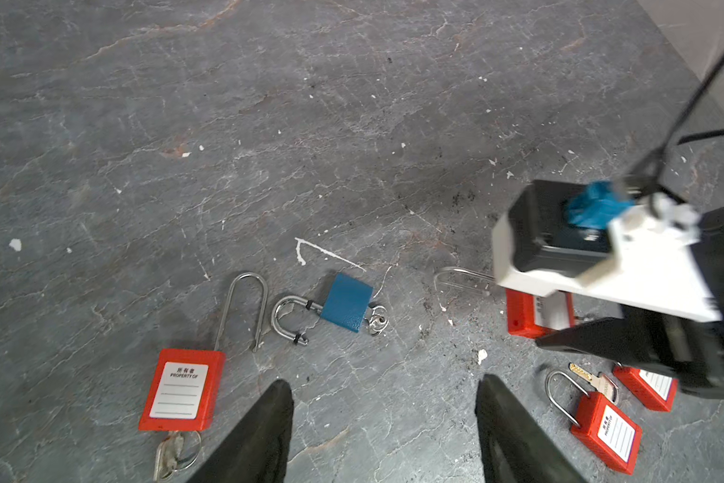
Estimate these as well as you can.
Q: To shift a digital zoom from framing the red padlock near (602, 428) to framing the blue padlock near (347, 308), which horizontal direction must the view pan in the image, right or left?
A: Left.
Q: If someone pokes the left side of the red padlock near (602, 428) from the camera's perspective, does it slide farther or closer with respect to the blue padlock near (347, 308)?
A: Farther.
Q: Suppose a half-photo thumbnail must exclude the silver key near (602, 383). Which half, right or left, should it show?
A: Left.
Q: Starting a slow upward pan at the bottom of the picture, which would a viewer see before the other: the silver key near (602, 383) or the blue padlock near (347, 308)?
A: The silver key.
Q: When a scanner sweeps this picture from top to bottom, does it reach the silver key near (602, 383) later than the blue padlock near (347, 308)?
A: Yes.
